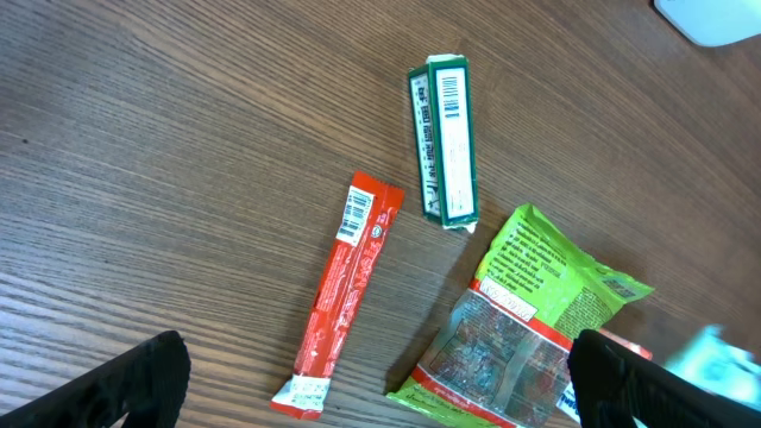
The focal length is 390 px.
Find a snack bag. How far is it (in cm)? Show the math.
Pixel: (373, 201)
Edges: (317, 290), (359, 306)
Span in pixels = sqrt((359 - 317)**2 + (306 - 290)**2) = 45 px
True span ~ 2.8 cm
Depth = focal length * true span / span in pixels = 390 * 2.8 / 45 = 24.3 cm
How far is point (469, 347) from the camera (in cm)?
26.3
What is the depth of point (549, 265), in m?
0.268
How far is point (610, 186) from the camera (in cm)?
31.7
